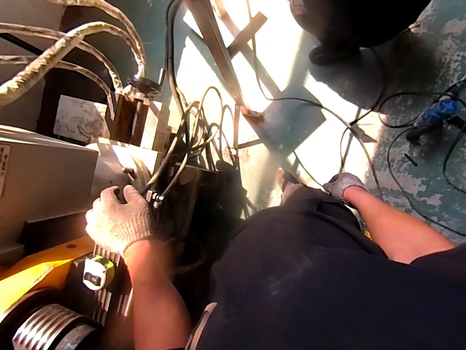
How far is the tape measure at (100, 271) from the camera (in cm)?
45.0
